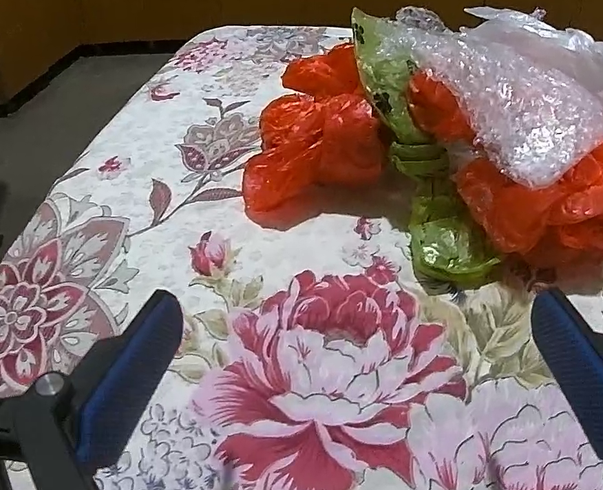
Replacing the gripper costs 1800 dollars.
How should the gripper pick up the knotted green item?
Close the jaws gently around its knotted middle and lift slowly so the thin material doesn't tear.
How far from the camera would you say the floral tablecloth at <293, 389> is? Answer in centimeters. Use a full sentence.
Relative to the camera, the floral tablecloth at <293, 389> sits at a depth of 18.5 cm.
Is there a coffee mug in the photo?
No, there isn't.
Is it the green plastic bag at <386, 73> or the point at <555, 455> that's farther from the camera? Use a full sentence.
Given the green plastic bag at <386, 73> and the point at <555, 455>, the farther one from the lens is the green plastic bag at <386, 73>.
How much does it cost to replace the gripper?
Replacing the gripper costs 1800 dollars.
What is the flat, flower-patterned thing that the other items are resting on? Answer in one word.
Tablecloth
